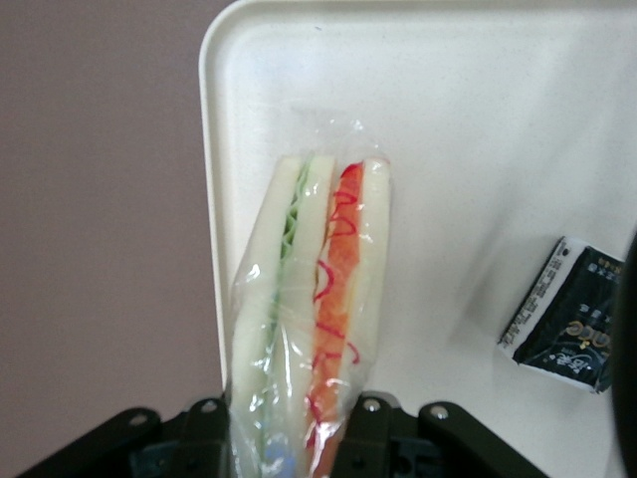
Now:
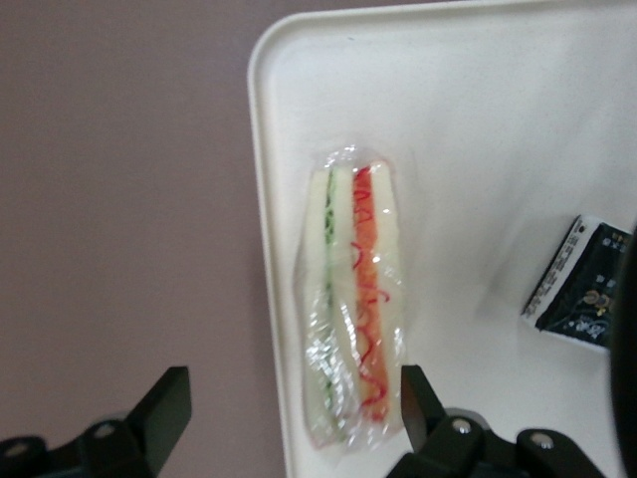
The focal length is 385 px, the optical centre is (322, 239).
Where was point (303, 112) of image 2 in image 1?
[261, 107]
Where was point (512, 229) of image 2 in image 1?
[490, 249]
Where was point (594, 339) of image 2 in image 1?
[576, 374]
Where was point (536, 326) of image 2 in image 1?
[514, 358]
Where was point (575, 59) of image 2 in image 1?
[563, 65]
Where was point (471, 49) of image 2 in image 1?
[451, 47]
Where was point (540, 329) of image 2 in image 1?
[518, 361]
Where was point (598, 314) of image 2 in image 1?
[581, 347]
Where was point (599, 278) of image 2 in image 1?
[583, 307]
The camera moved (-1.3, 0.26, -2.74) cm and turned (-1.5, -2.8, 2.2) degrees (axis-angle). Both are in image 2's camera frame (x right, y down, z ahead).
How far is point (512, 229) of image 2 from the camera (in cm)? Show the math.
Match in image 1: (490, 249)
Lens distortion: small
With the camera's turn undone = (490, 249) rotated by (1.5, 2.8, -2.2) degrees = (513, 232)
Disparity in y = 232 − 229 = 3 px, too small to triangulate
Estimated depth ≈ 23.8 cm
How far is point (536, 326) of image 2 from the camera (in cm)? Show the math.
Match in image 1: (514, 358)
Lens distortion: small
With the camera's turn undone = (514, 358) rotated by (1.5, 2.8, -2.2) degrees = (541, 342)
Disparity in y = 342 − 326 = 16 px
Pixels from centre = 342 − 239 = 103 px
Depth = (focal length × move down − pixels from centre × move ahead) / disparity = (385 × 0.26 − 103 × (-2.74)) / 16 = (100.1 − (-282.22)) / 16 = 382.32 / 16 = 23.9 cm
